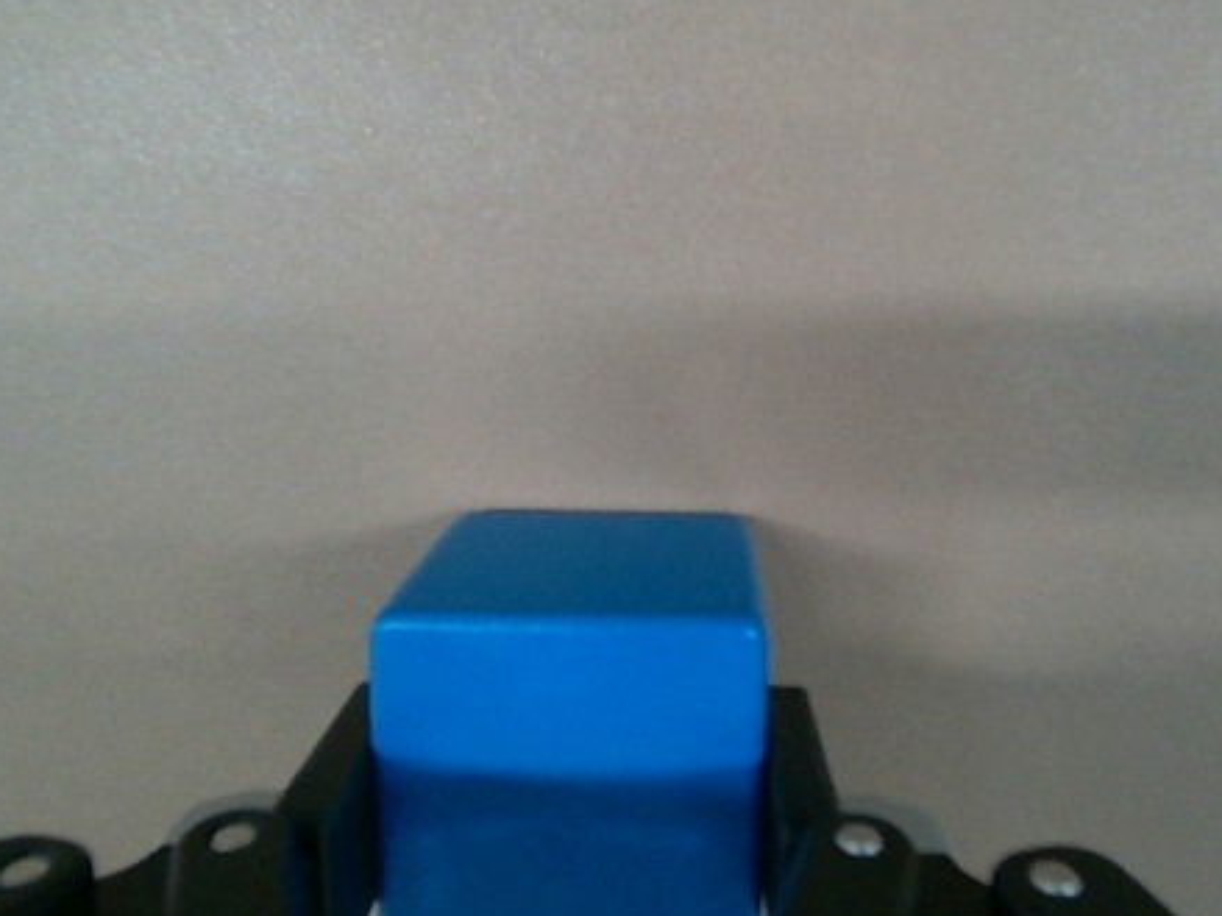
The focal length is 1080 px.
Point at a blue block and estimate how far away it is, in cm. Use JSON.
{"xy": [569, 658], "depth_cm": 13.0}
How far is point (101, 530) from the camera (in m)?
0.18
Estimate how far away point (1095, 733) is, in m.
0.18
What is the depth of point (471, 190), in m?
0.17
